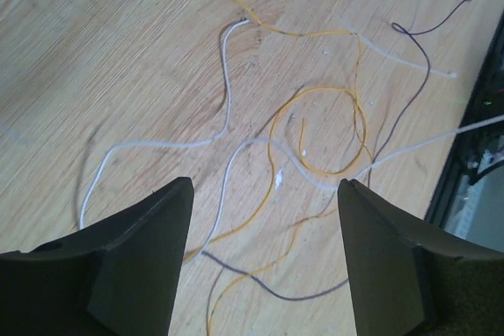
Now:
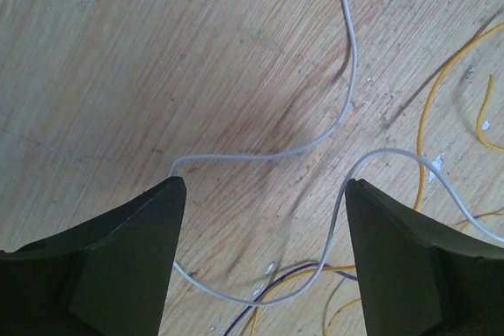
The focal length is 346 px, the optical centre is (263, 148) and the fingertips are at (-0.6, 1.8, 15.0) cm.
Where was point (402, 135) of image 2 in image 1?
[257, 152]
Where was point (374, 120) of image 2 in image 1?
[241, 140]
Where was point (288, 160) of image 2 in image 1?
[186, 162]
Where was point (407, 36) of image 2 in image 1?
[258, 90]
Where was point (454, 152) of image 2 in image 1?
[288, 169]
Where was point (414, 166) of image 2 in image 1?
[266, 176]
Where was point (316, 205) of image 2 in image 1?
[203, 200]
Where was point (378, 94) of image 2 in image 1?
[243, 123]
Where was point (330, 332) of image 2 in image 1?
[212, 325]
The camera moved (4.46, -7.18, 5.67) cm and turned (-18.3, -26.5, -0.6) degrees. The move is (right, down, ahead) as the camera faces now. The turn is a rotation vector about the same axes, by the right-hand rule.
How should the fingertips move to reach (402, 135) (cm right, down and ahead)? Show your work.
In image 1: (257, 152)
Lens distortion: small
Without the rotation = (257, 152) rotated by (18.3, 26.5, 0.6) degrees = (435, 31)
Shift in y = 31 - 135 = -104 px
Pixels from centre = 31 - 148 = -117 px
Depth = (focal length × move down - pixels from centre × move ahead) / shift = (346 × (-7.18) - (-117) × 5.67) / (-104) = (-2484.28 - (-663.39)) / (-104) = -1820.89 / (-104) = 17.5 cm
Right of the camera = (x - centre x) × depth / focal length = (402 - 263) × 17.5 / 346 = 7.0 cm
Down from the camera = (y - centre y) × depth / focal length = (135 - 148) × 17.5 / 346 = -0.7 cm
From the fingertips = (right, down, depth) - fingertips = (7.0, -0.7, 17.5) - (-0.6, 1.8, 15.0) = (7.6, -2.5, 2.5) cm
Between the fingers? no
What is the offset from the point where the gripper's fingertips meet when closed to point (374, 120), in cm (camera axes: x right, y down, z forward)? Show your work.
In image 1: (241, 140)
Lens distortion: small
Without the rotation = (241, 140) rotated by (18.3, 26.5, 0.6) degrees = (415, 17)
Shift in y = 17 - 120 = -103 px
Pixels from centre = 17 - 148 = -131 px
Depth = (focal length × move down - pixels from centre × move ahead) / shift = (346 × (-7.18) - (-131) × 5.67) / (-103) = (-2484.28 - (-742.77)) / (-103) = -1741.51 / (-103) = 16.9 cm
Right of the camera = (x - centre x) × depth / focal length = (374 - 263) × 16.9 / 346 = 5.4 cm
Down from the camera = (y - centre y) × depth / focal length = (120 - 148) × 16.9 / 346 = -1.4 cm
From the fingertips = (right, down, depth) - fingertips = (5.4, -1.4, 16.9) - (-0.6, 1.8, 15.0) = (6.0, -3.2, 1.9) cm
Between the fingers? no
